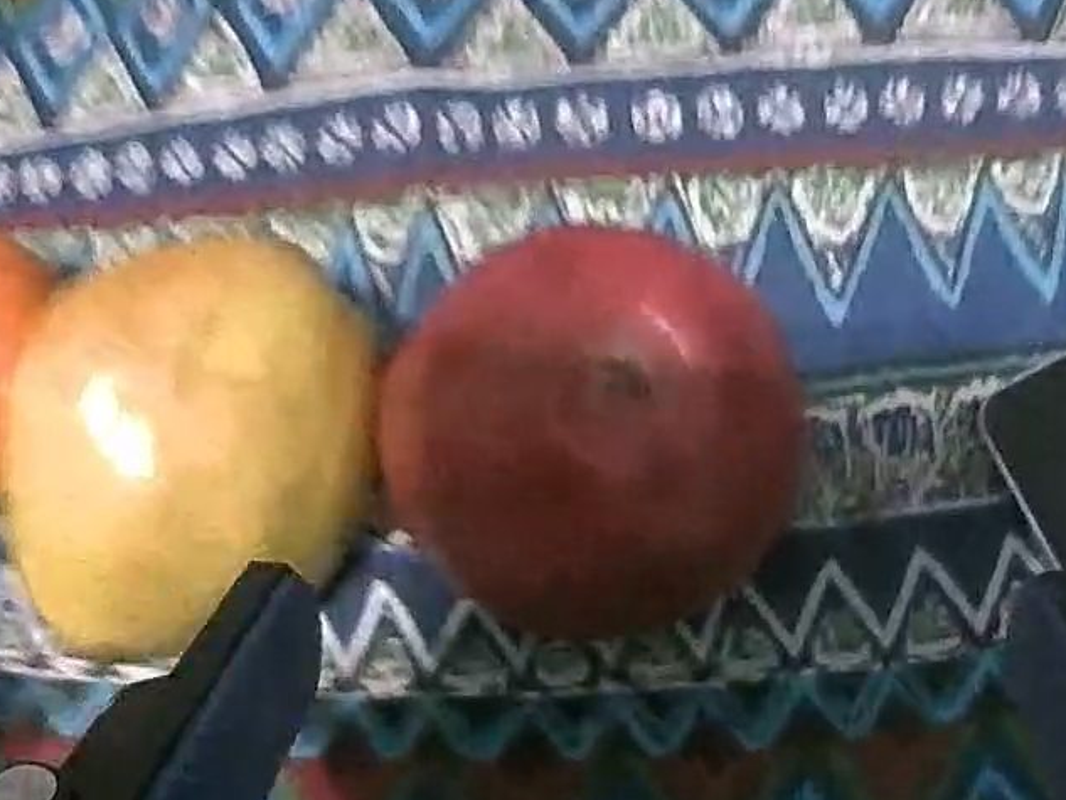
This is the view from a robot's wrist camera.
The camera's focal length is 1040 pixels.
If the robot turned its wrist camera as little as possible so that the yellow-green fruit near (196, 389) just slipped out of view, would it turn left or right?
Right
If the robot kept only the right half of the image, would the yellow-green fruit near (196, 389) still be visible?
No
